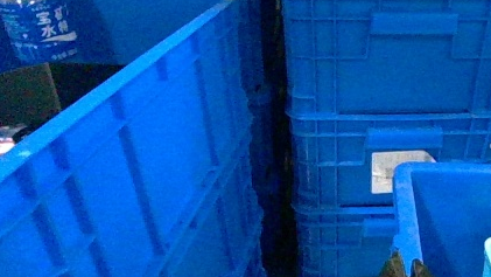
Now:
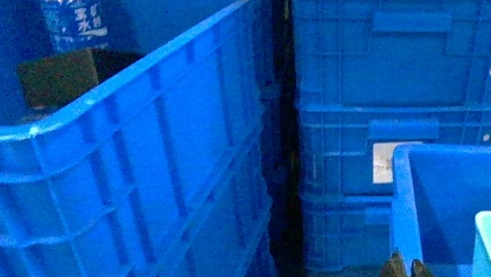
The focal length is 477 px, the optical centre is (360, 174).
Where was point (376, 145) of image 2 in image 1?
[374, 154]
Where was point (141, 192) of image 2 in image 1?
[104, 238]
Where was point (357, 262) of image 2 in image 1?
[354, 273]
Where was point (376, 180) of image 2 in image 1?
[374, 190]
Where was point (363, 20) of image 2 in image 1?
[360, 21]
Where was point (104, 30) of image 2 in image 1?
[72, 35]
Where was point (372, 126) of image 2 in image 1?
[370, 135]
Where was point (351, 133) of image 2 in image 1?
[348, 142]
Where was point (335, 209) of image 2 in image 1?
[331, 221]
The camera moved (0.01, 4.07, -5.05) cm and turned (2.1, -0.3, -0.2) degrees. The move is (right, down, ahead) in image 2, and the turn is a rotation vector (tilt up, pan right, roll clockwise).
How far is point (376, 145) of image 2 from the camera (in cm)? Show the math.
Same point in image 1: (374, 154)
Lens distortion: small
With the camera's turn undone = (374, 154) rotated by (-2.1, 0.3, 0.2) degrees = (377, 172)
Disparity in y = 172 − 145 = 27 px
Pixels from centre = 172 − 174 = -2 px
Depth = (focal length × move down − pixels from centre × move ahead) ÷ disparity = (477 × 4.07 − (-2) × (-5.05)) ÷ 27 = (1941.39 − 10.1) ÷ 27 = 1931.29 ÷ 27 = 71.5 cm
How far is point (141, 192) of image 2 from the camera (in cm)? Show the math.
Same point in image 1: (104, 238)
Lens distortion: small
With the camera's turn undone = (104, 238) rotated by (-2.1, 0.3, 0.2) degrees = (106, 255)
Disparity in y = 255 − 192 = 63 px
Pixels from centre = 255 − 174 = 81 px
Depth = (focal length × move down − pixels from centre × move ahead) ÷ disparity = (477 × 4.07 − 81 × (-5.05)) ÷ 63 = (1941.39 − (-409.05)) ÷ 63 = 2350.44 ÷ 63 = 37.3 cm
